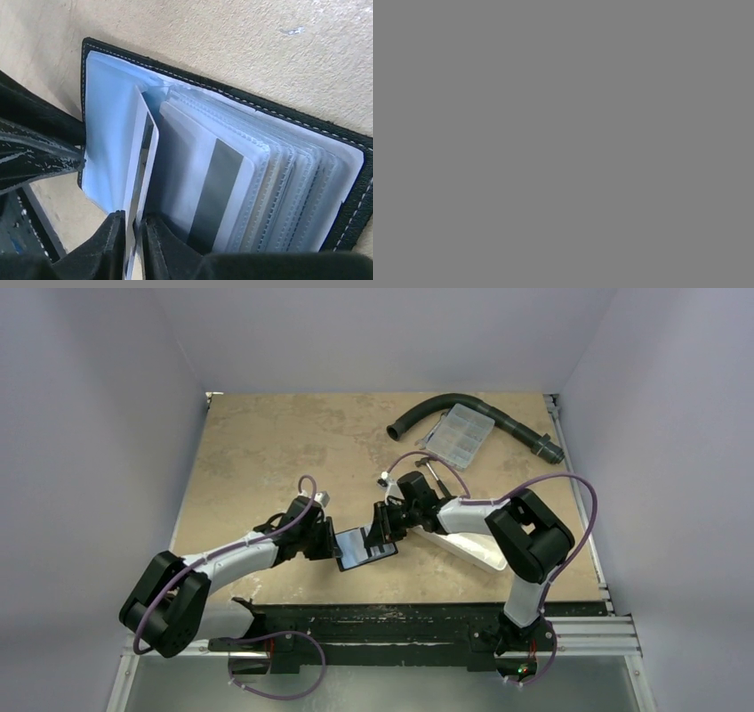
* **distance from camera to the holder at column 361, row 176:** 95 mm
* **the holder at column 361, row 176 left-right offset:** 68 mm right
